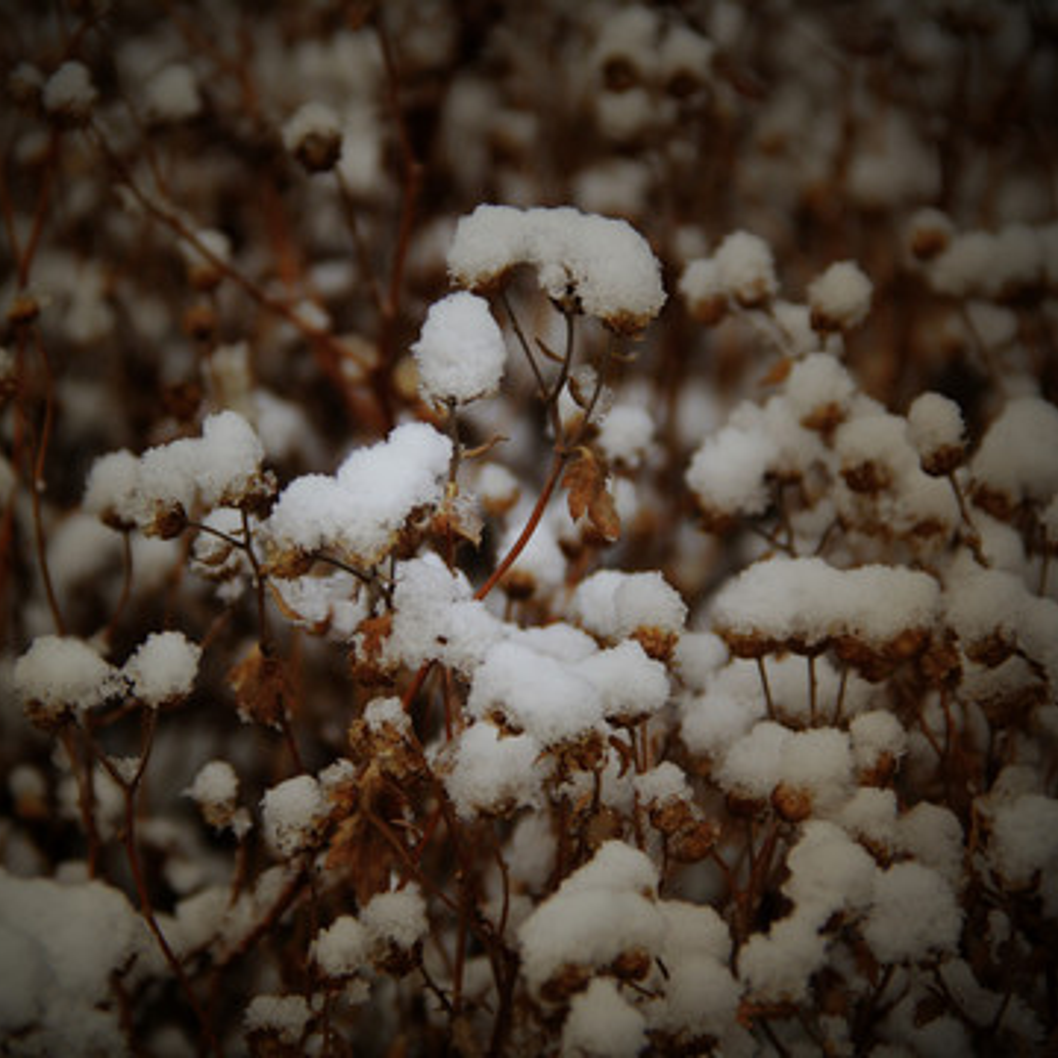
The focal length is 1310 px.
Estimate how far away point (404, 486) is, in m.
0.346
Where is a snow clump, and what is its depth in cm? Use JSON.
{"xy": [562, 260], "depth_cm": 33.7}
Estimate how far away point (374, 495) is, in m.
0.342
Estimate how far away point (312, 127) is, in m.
0.461
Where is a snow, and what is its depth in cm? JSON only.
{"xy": [824, 603], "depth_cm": 38.1}
